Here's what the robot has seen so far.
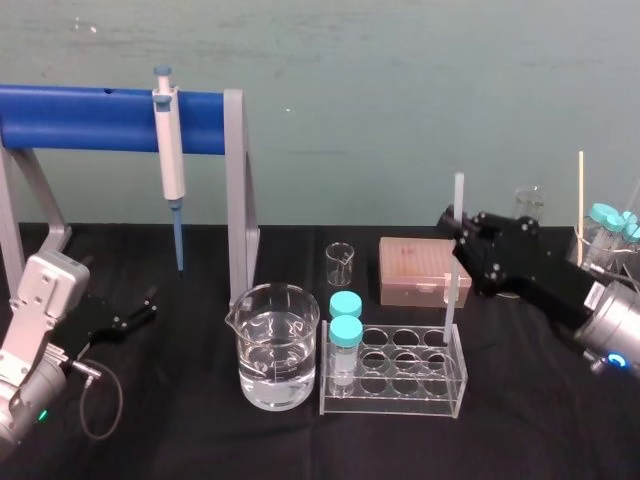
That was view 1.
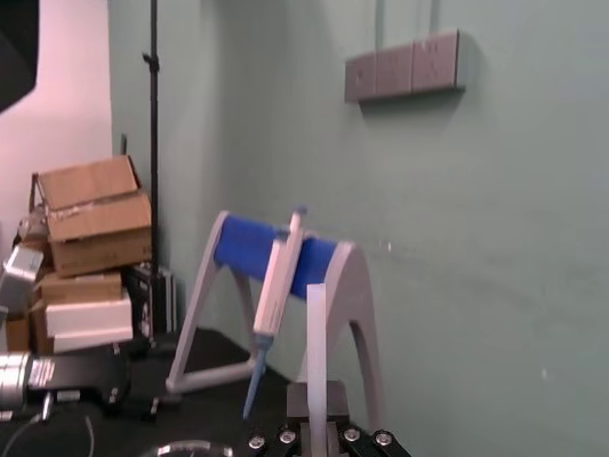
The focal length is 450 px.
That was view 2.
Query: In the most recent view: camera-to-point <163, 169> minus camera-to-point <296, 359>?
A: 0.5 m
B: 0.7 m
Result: B
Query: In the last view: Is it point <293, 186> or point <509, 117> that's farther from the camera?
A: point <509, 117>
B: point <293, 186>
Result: B
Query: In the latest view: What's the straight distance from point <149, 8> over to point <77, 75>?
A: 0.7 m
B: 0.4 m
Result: A
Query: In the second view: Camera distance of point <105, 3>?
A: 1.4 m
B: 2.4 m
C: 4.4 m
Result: B
